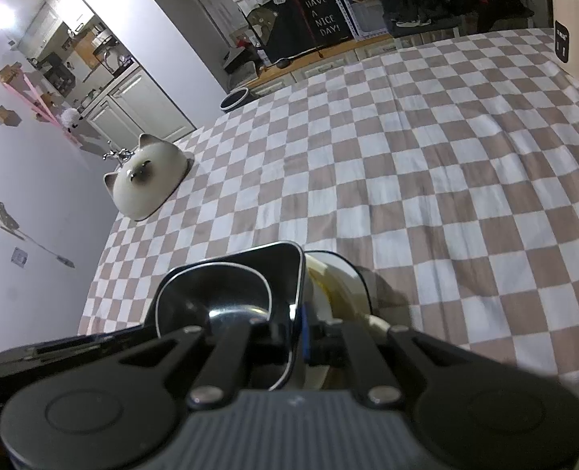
Operator: How far away does the point at (105, 51) sit from the point where this was shot (meters)?
Robot: 1.884 m
Operator: what is distance of the point at (149, 253) to the camera
Give it in meters.
Robot: 0.487 m
Operator: For the log: distance between the point at (103, 240) and the point at (149, 253) (meters)?
Robot: 0.754 m
Operator: Which object has the greater depth, the point at (470, 114) or the point at (410, 1)?
Robot: the point at (410, 1)
Operator: Is the point at (103, 240) set back farther from the camera than the point at (179, 187)? Write 1 for yes and 0 for no.
Robot: 1
Operator: Distance of the point at (463, 171) from the lens (meters)?
Robot: 0.289 m
Operator: How far apart, point to point, are the point at (470, 114) and the point at (105, 51) (meters)?
Robot: 2.829 m
